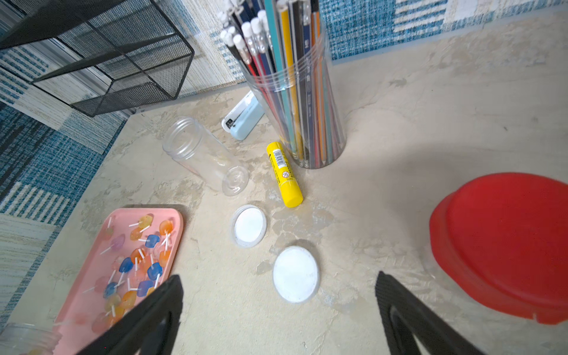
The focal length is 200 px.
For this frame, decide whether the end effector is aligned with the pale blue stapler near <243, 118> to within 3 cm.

no

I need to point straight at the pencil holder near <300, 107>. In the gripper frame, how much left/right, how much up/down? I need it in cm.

1.9 cm to the right; 5.5 cm up

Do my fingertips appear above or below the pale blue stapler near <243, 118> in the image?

below

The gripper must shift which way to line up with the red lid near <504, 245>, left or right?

right

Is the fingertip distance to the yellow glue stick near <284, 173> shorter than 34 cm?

yes

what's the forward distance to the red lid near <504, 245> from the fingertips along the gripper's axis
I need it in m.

0.017 m

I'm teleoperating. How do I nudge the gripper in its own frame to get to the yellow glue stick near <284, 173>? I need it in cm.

0.3 cm to the right; 3.1 cm down; 18.3 cm forward

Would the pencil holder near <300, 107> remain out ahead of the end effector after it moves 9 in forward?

no

